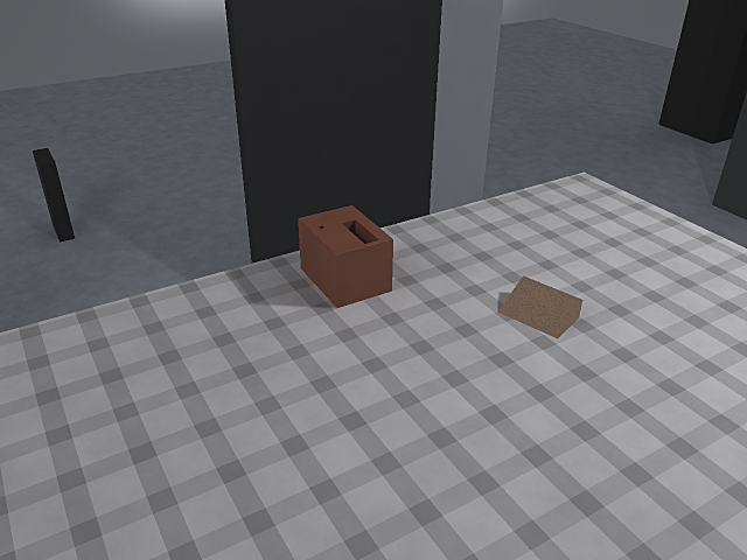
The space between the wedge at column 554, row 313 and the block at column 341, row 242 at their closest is 12.8 cm.
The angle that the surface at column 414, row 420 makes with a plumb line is 90°.
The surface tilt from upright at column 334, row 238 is 90°.
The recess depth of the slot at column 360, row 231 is 1.6 cm.
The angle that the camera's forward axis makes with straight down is 58°.
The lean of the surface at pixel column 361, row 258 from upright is 0°.
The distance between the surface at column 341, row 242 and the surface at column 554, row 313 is 25.4 cm.
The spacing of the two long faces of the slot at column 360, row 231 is 2.0 cm.
